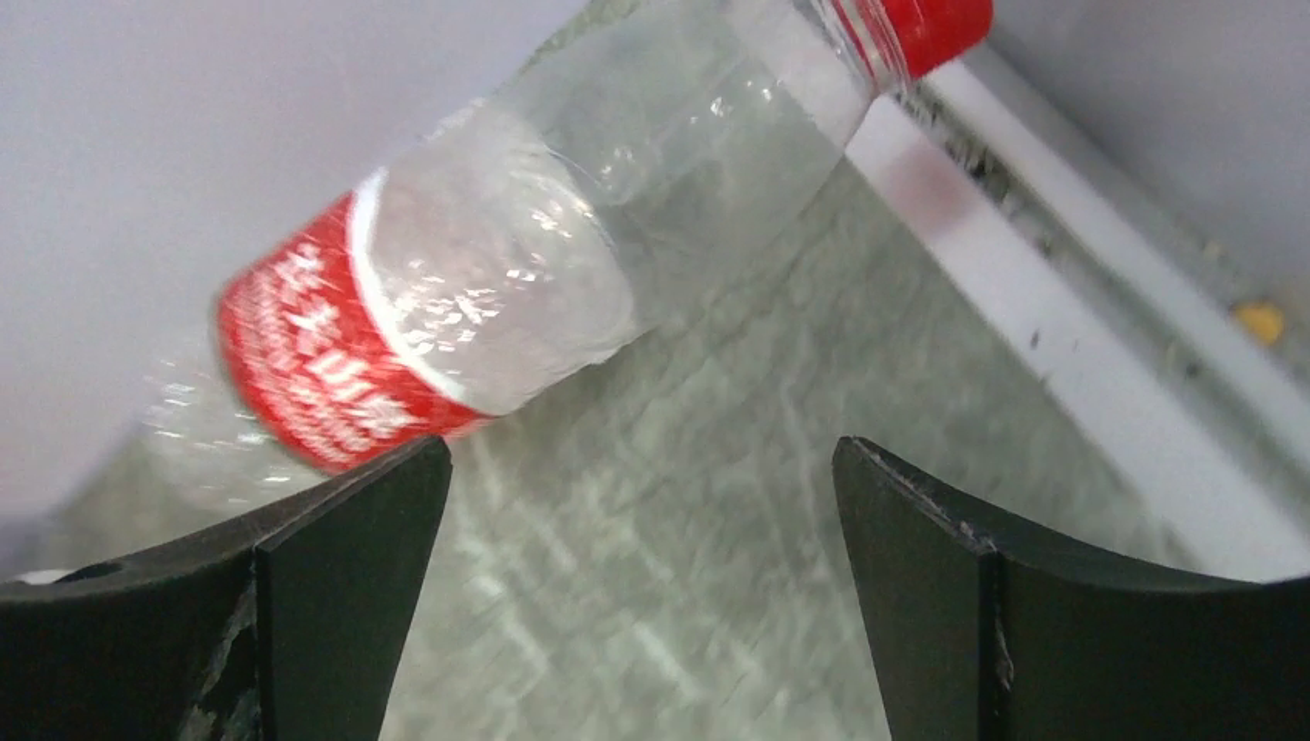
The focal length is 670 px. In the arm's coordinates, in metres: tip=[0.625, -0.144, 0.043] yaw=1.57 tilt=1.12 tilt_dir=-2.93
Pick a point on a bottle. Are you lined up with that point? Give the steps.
Bottle: at (593, 193)
Going straight down, the gripper lands at: (687, 459)
Offset right in the image ≈ 0.001 m
Offset up in the image ≈ 0.051 m
Image right, in the arm's axes = (cos(yaw), sin(yaw)) = (cos(1.57), sin(1.57)) = (0.001, 1.000)
Image up, in the arm's axes = (-sin(yaw), cos(yaw)) = (-1.000, 0.001)
Move = offset right · image right + offset up · image up = 0.001 · (0.001, 1.000) + 0.051 · (-1.000, 0.001) = (-0.051, 0.001) m
Target = tip + move = (0.625, -0.144) + (-0.051, 0.001) = (0.574, -0.143) m
Length of the move = √((-0.051)² + 0.001²) = 0.051 m
Lined up (within 0.02 m)? 0.051 ≥ 0.02, so no
